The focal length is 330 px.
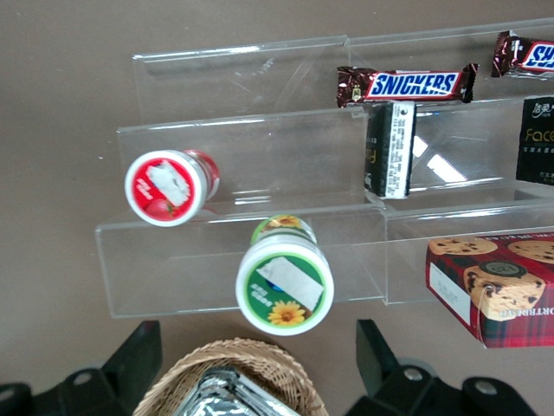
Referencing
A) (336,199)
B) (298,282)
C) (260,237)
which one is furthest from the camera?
(336,199)

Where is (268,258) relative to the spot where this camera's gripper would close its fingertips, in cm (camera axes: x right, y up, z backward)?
(0.3, 2.6, -2.5)

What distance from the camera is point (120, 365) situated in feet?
0.346

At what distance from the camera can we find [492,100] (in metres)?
0.381

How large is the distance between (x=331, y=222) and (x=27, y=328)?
0.444 metres

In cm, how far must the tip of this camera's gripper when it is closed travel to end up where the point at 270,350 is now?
29.3

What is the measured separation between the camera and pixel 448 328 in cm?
43.8

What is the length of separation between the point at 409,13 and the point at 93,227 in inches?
17.72

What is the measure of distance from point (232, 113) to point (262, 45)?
82 mm

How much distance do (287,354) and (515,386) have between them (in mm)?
321

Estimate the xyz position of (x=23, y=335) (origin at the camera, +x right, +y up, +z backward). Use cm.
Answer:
(-34.5, -17.1, -44.3)

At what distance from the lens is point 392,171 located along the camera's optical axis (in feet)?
0.856

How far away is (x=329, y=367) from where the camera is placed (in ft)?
1.477

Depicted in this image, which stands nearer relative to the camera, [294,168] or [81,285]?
[294,168]

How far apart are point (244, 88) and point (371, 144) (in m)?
0.179

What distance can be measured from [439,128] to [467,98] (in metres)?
0.046

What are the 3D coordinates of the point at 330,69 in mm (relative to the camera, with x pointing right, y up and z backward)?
(56, 158, -379)

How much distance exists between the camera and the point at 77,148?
39.7 centimetres

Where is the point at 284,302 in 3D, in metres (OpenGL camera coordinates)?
(0.002, -0.052, -0.184)

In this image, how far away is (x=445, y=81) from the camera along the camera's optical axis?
33.6cm

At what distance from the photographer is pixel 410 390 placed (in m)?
0.088

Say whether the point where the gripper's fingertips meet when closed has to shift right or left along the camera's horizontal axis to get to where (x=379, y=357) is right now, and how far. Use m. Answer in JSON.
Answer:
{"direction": "right", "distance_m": 0.042}

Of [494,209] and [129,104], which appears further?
[129,104]

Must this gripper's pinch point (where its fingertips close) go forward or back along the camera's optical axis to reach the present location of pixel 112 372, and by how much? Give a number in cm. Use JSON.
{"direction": "back", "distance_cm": 5.0}

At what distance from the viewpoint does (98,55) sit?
1.237 ft

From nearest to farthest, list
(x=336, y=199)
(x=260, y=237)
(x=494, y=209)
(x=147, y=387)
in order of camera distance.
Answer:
(x=147, y=387) → (x=260, y=237) → (x=494, y=209) → (x=336, y=199)
